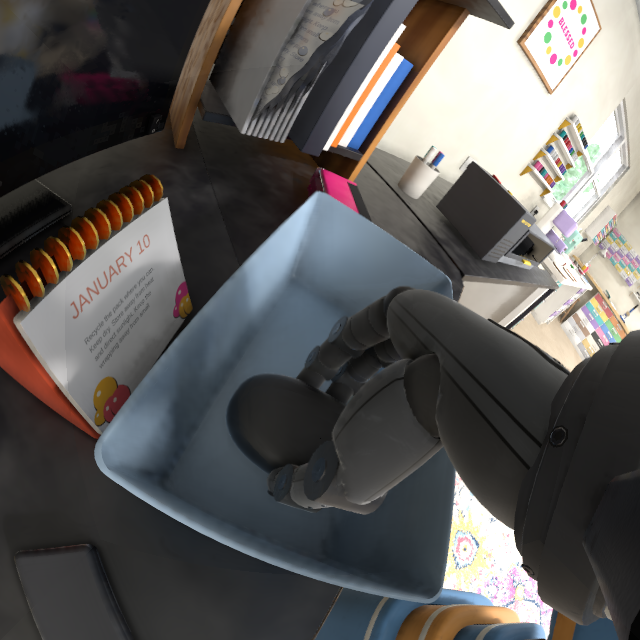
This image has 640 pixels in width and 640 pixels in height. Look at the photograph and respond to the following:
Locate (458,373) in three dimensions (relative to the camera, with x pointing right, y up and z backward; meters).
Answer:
(0.033, -0.013, -0.072)

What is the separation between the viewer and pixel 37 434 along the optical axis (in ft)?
0.481

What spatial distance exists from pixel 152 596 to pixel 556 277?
2105 mm

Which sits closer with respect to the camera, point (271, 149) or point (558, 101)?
point (271, 149)

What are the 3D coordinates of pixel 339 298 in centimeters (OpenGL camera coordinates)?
(2.2, 2.4, -36.3)

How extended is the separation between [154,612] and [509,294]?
2.245 m

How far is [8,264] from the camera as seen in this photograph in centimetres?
19.4

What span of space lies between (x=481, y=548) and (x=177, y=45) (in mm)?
1771

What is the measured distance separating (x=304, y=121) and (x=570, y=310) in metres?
5.354

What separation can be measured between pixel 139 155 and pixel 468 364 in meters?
0.492

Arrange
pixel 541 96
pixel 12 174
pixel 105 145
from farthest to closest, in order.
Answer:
1. pixel 541 96
2. pixel 105 145
3. pixel 12 174

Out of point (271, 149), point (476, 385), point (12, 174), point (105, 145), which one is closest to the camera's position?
point (476, 385)

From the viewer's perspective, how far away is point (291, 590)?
165 mm

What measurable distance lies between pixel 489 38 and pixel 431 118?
16.31 inches

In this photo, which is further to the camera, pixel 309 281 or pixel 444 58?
pixel 444 58

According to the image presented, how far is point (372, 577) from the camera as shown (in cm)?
14.6

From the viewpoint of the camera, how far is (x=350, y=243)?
33.0 centimetres

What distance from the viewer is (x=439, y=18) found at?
0.348m

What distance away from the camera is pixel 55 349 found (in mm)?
122

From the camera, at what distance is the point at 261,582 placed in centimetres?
16.1

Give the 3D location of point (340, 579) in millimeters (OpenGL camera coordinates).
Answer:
(8, -106, -103)

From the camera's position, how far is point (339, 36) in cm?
22.9

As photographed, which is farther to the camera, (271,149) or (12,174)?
(271,149)
